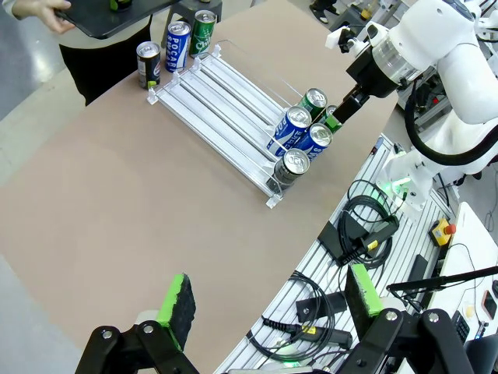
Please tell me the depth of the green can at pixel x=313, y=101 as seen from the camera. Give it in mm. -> 556 mm.
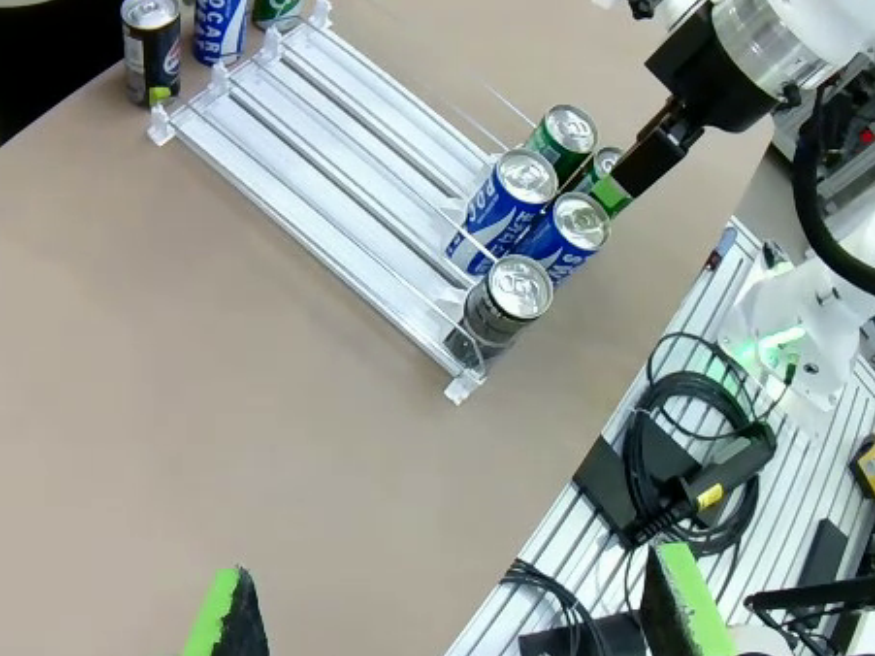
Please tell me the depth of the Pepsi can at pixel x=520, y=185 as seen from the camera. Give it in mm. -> 528 mm.
